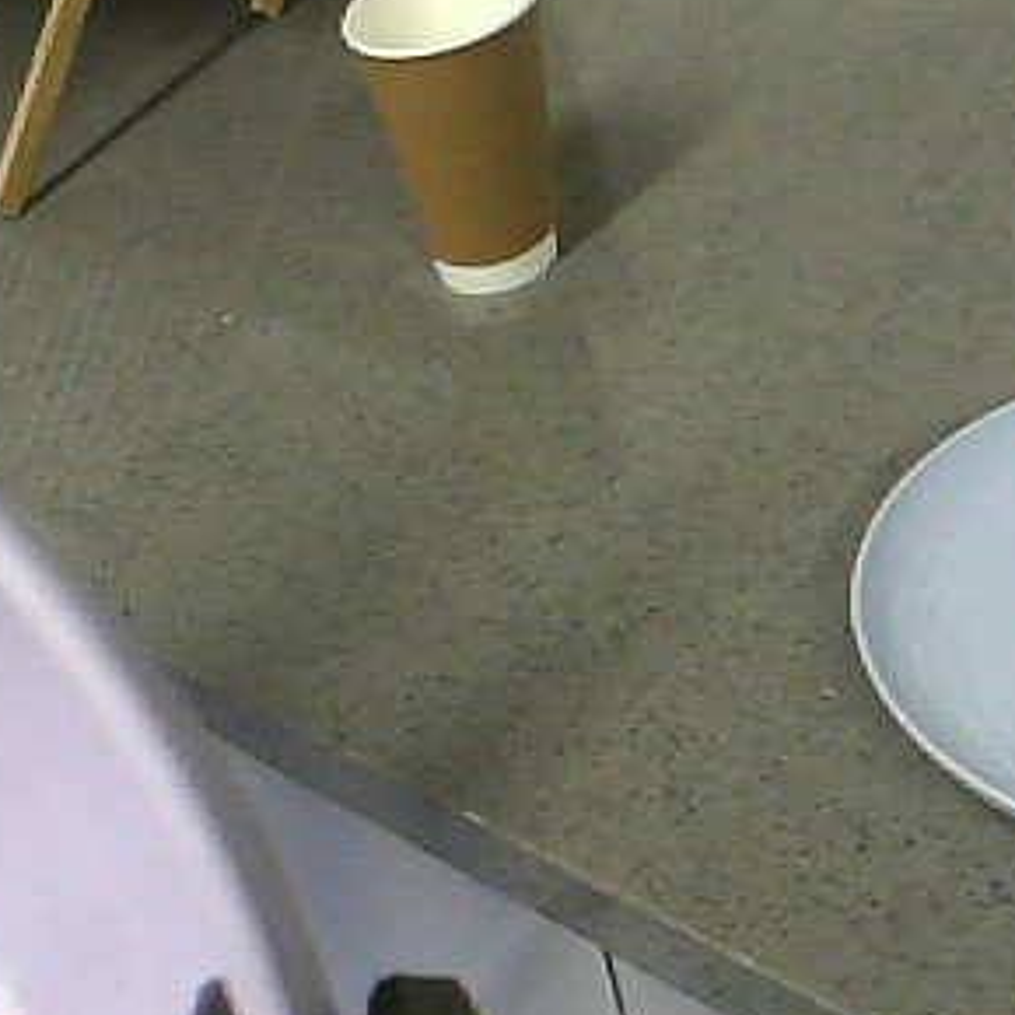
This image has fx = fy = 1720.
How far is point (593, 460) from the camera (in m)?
0.712
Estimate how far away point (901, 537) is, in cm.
60.2
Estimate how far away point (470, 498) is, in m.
0.715
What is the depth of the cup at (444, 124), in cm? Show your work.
Physical size ~ 7.4 cm
Edge pixels: (382, 129), (550, 117)
Apparent size = sqrt((550 - 382)**2 + (129 - 117)**2) = 168 px
Distance = focal length * physical size / apparent size = 1720 * 7.4 / 168 = 75.8 cm
